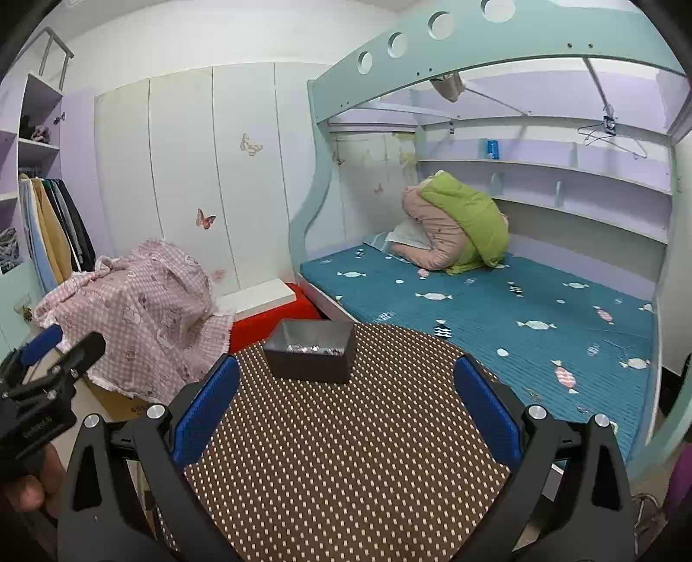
How far is the spot at (479, 220) away from the spot at (537, 148) (centimetres)?
Answer:
64
delta depth the spot at (423, 138) vs the spot at (309, 179) (centimetres)?
Answer:
26
does the spot at (522, 324) exceed 38 cm in distance from the camera
Answer:
yep
